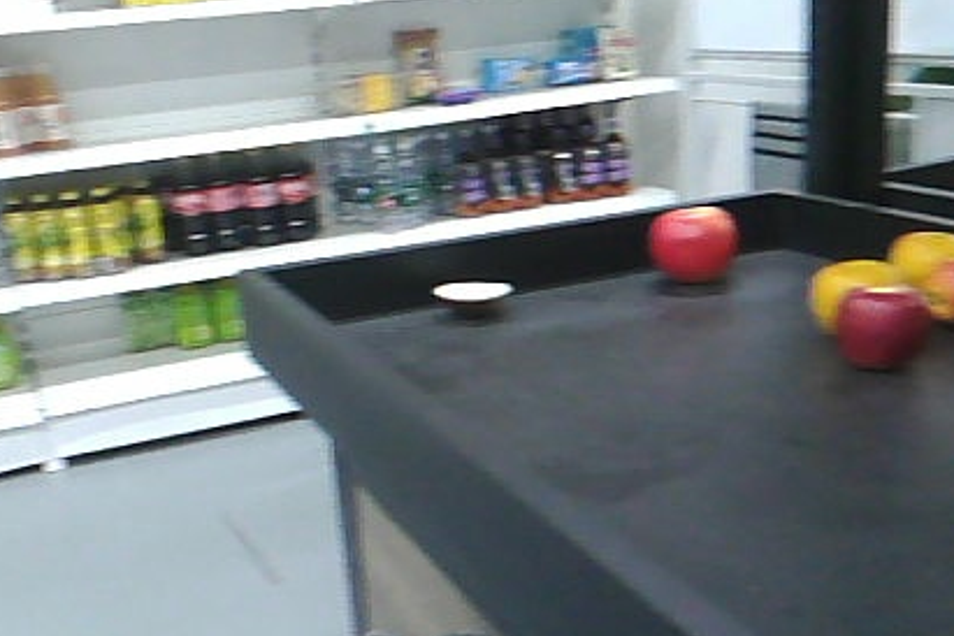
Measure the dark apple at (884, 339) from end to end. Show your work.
Real size ≈ 7.3 cm
Endpoints: (884, 286), (884, 370)
Size in the image = 370 - 286 = 84 px
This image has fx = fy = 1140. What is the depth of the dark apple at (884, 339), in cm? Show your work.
Depth = focal length * real size / size in the image = 1140 * 7.3 / 84 = 99.1 cm
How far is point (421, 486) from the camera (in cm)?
83.6
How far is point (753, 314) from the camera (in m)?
1.208
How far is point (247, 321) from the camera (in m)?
1.240
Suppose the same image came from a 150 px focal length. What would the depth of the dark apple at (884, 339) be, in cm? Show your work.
Depth = focal length * real size / size in the image = 150 * 7.3 / 84 = 13.0 cm
